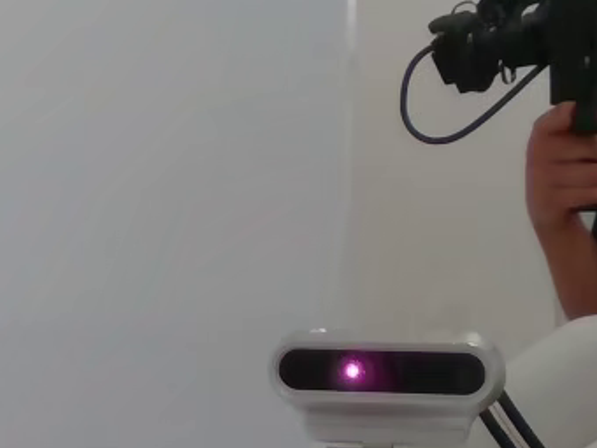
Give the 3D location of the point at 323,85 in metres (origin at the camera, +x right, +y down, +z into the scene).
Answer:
(0.019, -0.101, 0.790)

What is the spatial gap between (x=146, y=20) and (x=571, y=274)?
39.5 centimetres

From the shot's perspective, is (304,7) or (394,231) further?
(394,231)

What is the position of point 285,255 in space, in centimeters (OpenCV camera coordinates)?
(-1.0, 2.3, 77.8)

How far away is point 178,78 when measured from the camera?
794 mm

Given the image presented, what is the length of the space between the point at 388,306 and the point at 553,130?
88.4 centimetres

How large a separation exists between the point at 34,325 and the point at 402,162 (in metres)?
1.005

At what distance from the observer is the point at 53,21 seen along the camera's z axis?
31.54 inches

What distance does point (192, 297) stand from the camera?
0.778 metres

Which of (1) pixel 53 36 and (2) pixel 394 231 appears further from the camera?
(2) pixel 394 231

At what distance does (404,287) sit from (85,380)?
96.4 centimetres

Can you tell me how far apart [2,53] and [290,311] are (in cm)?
28.5

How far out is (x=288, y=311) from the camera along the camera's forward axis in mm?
774

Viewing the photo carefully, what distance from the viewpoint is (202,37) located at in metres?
0.796

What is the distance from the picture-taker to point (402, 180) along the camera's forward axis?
1701 mm

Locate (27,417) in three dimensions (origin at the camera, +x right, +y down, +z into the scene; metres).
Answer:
(-0.198, 0.141, 0.775)

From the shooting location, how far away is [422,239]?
1689 mm

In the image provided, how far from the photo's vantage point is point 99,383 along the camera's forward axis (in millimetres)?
775

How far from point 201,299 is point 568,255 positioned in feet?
1.007

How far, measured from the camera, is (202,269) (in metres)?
0.779
